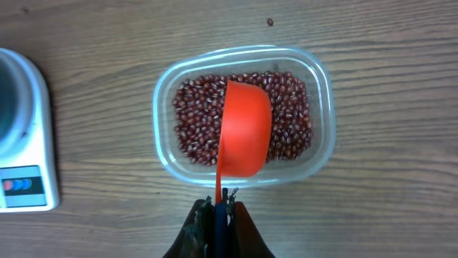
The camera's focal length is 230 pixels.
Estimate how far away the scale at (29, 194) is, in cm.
30.2
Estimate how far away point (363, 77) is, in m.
0.251
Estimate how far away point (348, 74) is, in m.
0.254
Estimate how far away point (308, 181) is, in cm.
26.0
